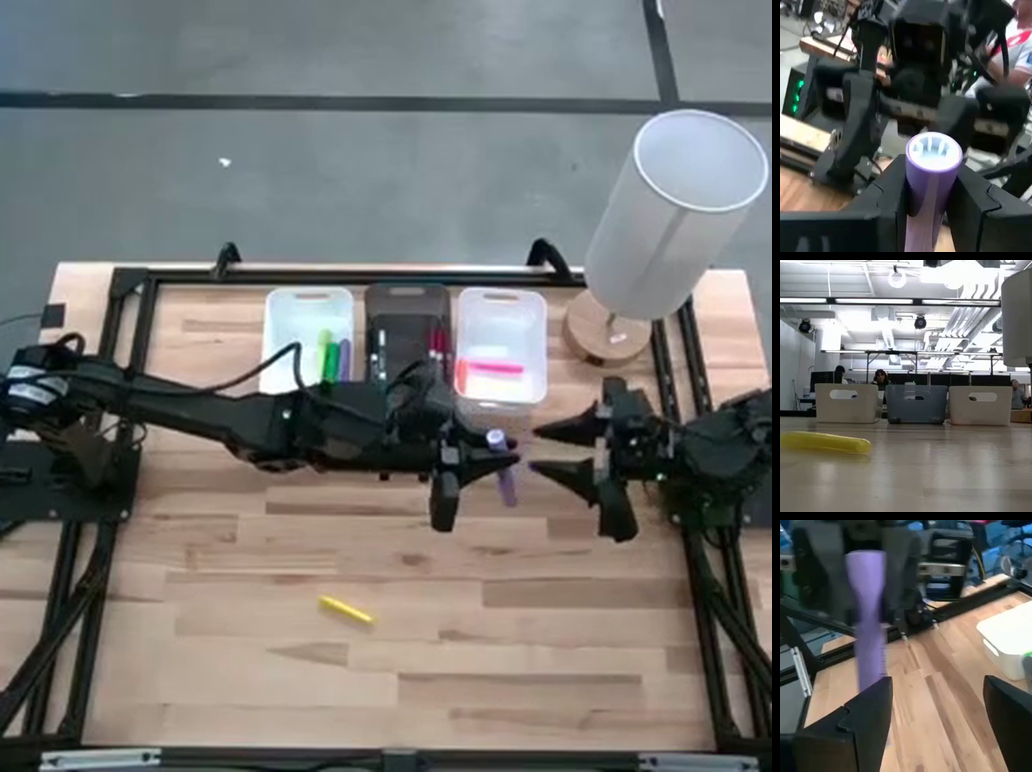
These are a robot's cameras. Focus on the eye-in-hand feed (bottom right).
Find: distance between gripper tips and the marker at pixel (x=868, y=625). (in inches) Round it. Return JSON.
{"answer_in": 2}
